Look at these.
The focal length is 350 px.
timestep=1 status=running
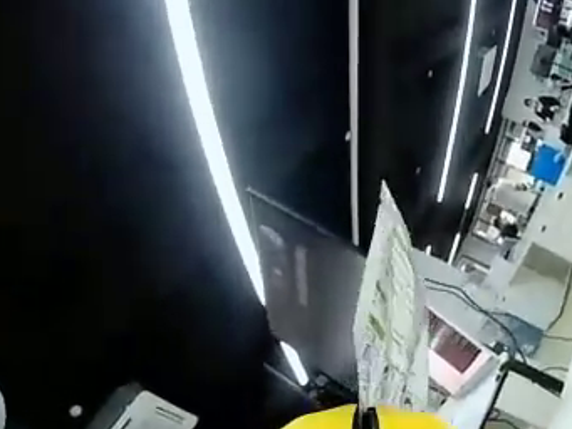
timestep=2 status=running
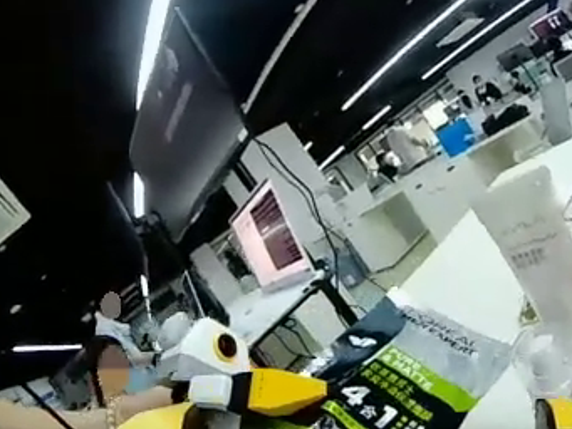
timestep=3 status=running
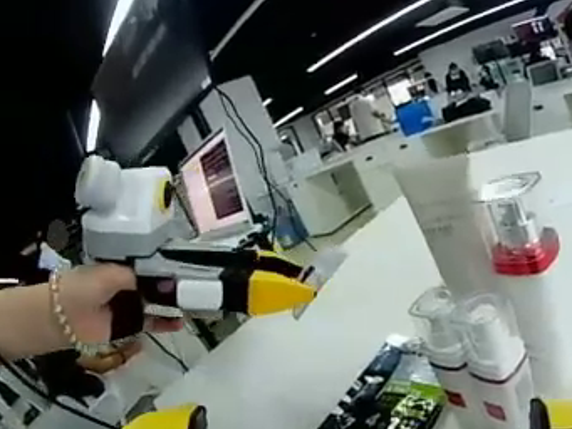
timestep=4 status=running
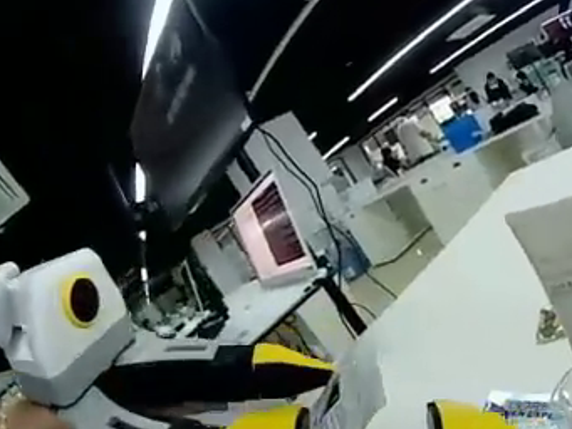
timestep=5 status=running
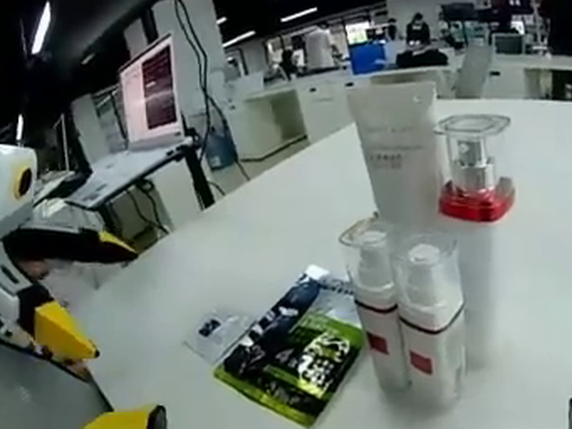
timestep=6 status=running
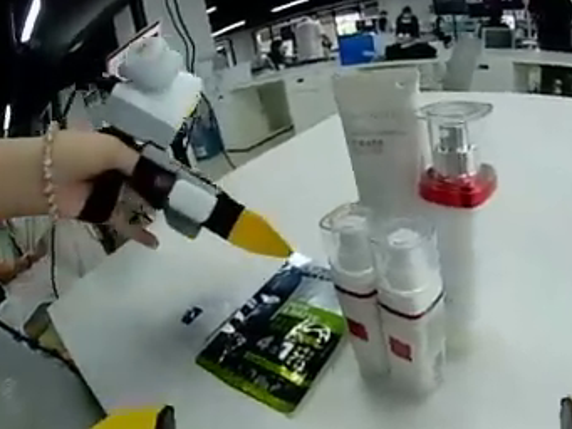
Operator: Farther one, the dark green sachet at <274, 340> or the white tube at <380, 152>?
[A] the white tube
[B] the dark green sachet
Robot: B
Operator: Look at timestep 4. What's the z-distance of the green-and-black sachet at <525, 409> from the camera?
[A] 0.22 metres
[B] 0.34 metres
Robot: A
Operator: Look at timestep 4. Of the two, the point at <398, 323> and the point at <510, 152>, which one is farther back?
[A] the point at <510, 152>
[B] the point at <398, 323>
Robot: A
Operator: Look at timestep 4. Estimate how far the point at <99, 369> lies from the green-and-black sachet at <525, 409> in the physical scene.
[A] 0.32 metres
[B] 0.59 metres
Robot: A
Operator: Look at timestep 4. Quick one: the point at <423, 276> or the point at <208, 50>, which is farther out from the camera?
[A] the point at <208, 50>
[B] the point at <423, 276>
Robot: B
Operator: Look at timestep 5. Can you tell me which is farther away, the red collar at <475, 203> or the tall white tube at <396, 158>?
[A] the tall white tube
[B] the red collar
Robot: A
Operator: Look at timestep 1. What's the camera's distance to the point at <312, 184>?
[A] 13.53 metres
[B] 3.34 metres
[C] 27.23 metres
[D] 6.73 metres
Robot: B
